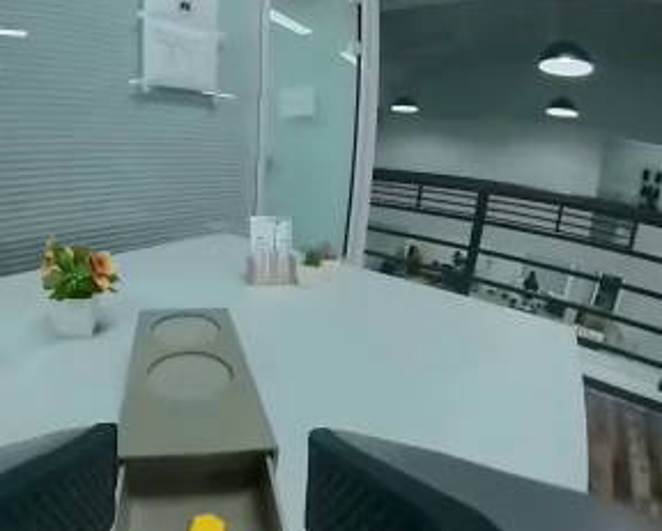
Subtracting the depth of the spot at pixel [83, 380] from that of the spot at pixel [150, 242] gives 0.7m.
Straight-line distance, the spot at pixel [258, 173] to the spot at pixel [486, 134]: 5.3m.
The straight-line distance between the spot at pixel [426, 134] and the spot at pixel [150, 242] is 5.8m.
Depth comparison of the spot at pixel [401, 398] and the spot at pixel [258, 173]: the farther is the spot at pixel [258, 173].
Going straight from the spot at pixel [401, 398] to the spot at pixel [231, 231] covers 1.1m.
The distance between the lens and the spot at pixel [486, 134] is 5.6m.
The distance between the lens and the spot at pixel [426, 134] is 6.0m.
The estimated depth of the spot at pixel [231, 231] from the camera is 1.4m.
